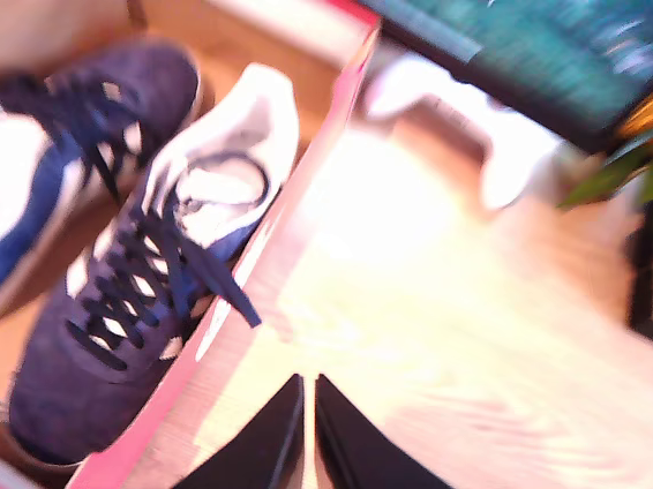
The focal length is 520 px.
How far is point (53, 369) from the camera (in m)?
0.294
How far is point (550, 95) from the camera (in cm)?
33.1
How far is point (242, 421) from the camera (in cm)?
35.7
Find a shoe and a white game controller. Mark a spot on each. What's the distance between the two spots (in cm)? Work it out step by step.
Shoe: pixel (114, 325), depth ≈ 30.2 cm
White game controller: pixel (515, 141), depth ≈ 42.9 cm
Difference in the image plane ≈ 31.3 cm
Depth difference = 42.9 - 30.2 = 12.7 cm
Total distance = sqrt(difference in the image plane^2 + depth difference^2) = sqrt(31.3^2 + 12.7^2) = 33.8 cm
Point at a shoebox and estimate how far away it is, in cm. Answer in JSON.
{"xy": [324, 83], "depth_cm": 39.1}
